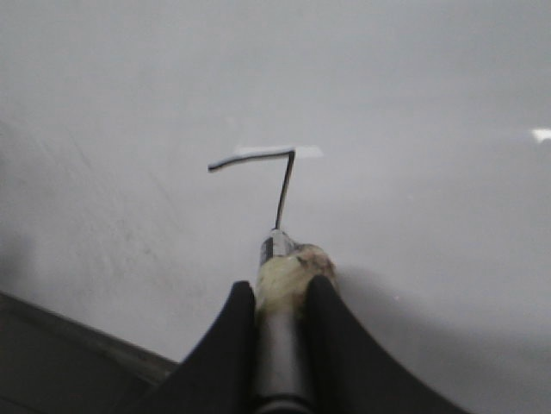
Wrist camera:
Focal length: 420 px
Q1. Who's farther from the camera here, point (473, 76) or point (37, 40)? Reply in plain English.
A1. It's point (37, 40).

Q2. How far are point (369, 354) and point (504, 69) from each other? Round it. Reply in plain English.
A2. I get 4 inches.

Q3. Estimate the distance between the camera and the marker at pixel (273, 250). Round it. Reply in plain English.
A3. I'd say 5 inches.

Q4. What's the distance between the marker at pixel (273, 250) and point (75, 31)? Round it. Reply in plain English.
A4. Around 8 inches, point to point.

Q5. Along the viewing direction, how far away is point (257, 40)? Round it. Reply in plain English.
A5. 7 inches.

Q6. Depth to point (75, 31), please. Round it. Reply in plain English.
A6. Approximately 10 inches.

